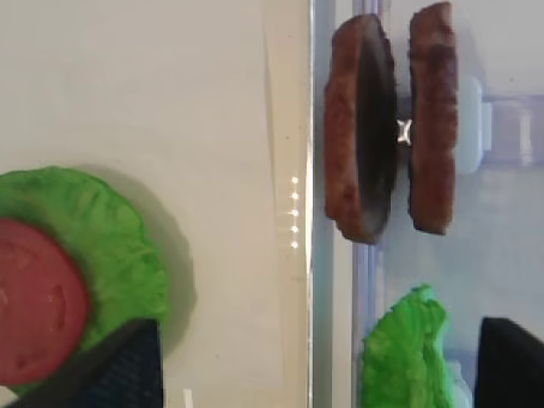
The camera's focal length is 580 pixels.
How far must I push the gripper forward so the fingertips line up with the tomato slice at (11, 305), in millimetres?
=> 150 millimetres.
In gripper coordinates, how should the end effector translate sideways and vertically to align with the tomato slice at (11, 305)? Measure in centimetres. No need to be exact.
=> Left 15 centimetres, down 7 centimetres.
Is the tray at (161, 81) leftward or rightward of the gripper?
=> Left.
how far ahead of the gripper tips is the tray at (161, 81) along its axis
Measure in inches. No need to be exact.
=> 8 inches.
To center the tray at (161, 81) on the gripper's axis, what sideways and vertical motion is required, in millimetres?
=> Left 79 millimetres, up 32 millimetres.
